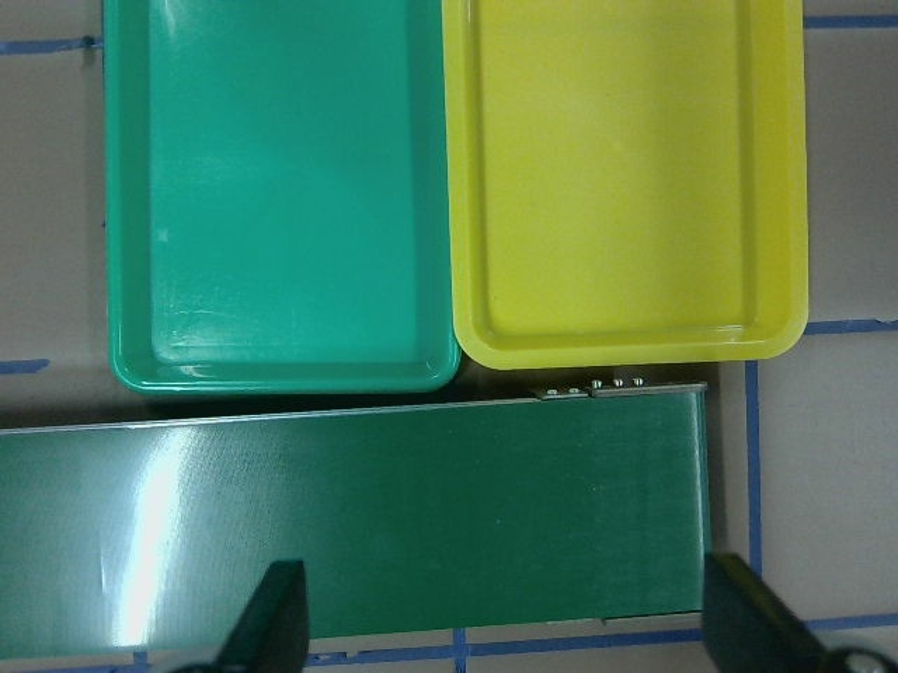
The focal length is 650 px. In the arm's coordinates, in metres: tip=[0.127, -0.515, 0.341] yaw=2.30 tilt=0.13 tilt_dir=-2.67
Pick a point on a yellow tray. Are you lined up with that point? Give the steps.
Yellow tray: at (627, 192)
Spot straight below the gripper: (458, 437)
Error right in the image ≈ 0.137 m
Error up in the image ≈ 0.179 m
Image right, in the arm's axes = (cos(yaw), sin(yaw)) = (cos(2.30), sin(2.30)) = (-0.666, 0.746)
Image up, in the arm's axes = (-sin(yaw), cos(yaw)) = (-0.746, -0.666)
Move = error right · image right + error up · image up = 0.137 · (-0.666, 0.746) + 0.179 · (-0.746, -0.666) = (-0.225, -0.017) m
Goal = tip + move = (0.127, -0.515) + (-0.225, -0.017) = (-0.098, -0.532) m
Length of the move = √((-0.225)² + (-0.017)²) = 0.226 m
Lined up (within 0.02 m)? 0.226 ≥ 0.02, so no
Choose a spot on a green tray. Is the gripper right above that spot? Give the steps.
Green tray: at (278, 225)
Spot straight below the gripper: (458, 437)
Error right in the image ≈ -0.132 m
Error up in the image ≈ 0.157 m
Image right, in the arm's axes = (cos(yaw), sin(yaw)) = (cos(2.30), sin(2.30)) = (-0.666, 0.746)
Image up, in the arm's axes = (-sin(yaw), cos(yaw)) = (-0.746, -0.666)
Move = error right · image right + error up · image up = -0.132 · (-0.666, 0.746) + 0.157 · (-0.746, -0.666) = (-0.029, -0.203) m
Goal = tip + move = (0.127, -0.515) + (-0.029, -0.203) = (0.098, -0.718) m
Length of the move = √((-0.029)² + (-0.203)²) = 0.205 m
Lined up (within 0.02 m)? 0.205 ≥ 0.02, so no
